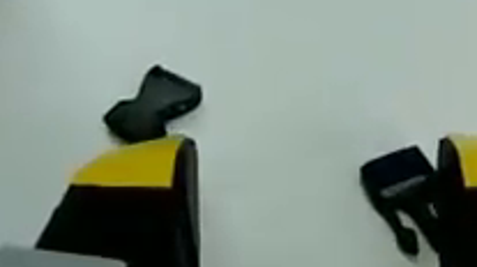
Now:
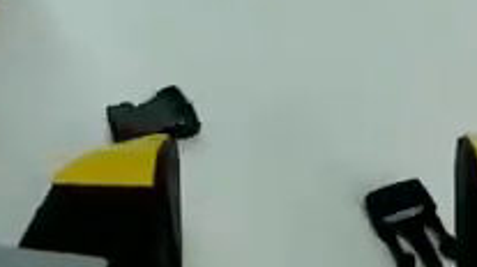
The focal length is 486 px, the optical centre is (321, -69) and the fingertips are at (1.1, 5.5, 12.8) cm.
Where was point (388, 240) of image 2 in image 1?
[386, 215]
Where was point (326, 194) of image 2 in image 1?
[323, 165]
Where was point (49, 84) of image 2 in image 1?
[40, 64]
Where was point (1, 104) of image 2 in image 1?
out of view
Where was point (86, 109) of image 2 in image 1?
[79, 88]
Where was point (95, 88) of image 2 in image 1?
[87, 67]
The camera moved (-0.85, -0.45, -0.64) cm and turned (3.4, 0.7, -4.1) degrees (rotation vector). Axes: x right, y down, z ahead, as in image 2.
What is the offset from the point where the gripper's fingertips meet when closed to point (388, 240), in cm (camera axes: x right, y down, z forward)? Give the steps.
Same point in image 1: (386, 215)
Lens distortion: too large to triangulate
Depth ≈ 12.2 cm
Right of the camera ≈ 2.0 cm
Down from the camera ≈ 9.2 cm
From the fingertips = (right, down, depth) - fingertips = (2.0, 9.2, 12.2) - (1.1, 5.5, 12.8) = (0.9, 3.7, -0.6) cm
Would closing now pinch that exact spot? no
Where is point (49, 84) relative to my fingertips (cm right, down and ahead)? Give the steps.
Same point in image 1: (40, 64)
Lens distortion: too large to triangulate
Depth ≈ 15.9 cm
Right of the camera ≈ -10.4 cm
Down from the camera ≈ 5.9 cm
From the fingertips = (right, down, depth) - fingertips = (-10.4, 5.9, 15.9) - (1.1, 5.5, 12.8) = (-11.5, 0.4, 3.1) cm
Would closing now pinch that exact spot? no
